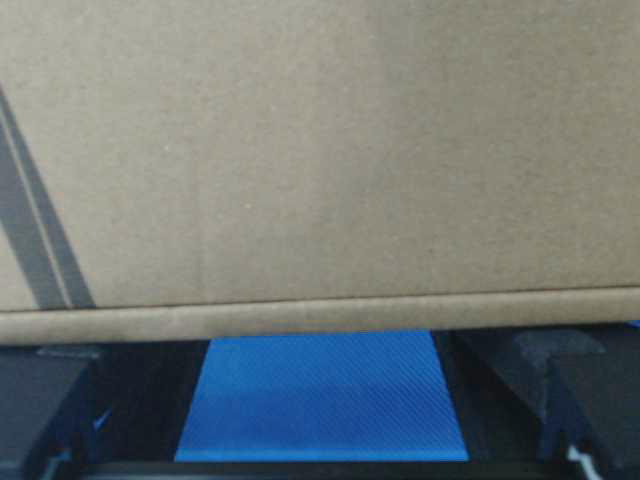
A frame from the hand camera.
Does pixel (332,235) or pixel (482,375) sit farther from the camera?
=> pixel (482,375)
how about pixel (252,267), is it farther than 200 mm from the camera
Yes or no?
=> no
From the camera, how far is pixel (83,241), in mm?
=> 90
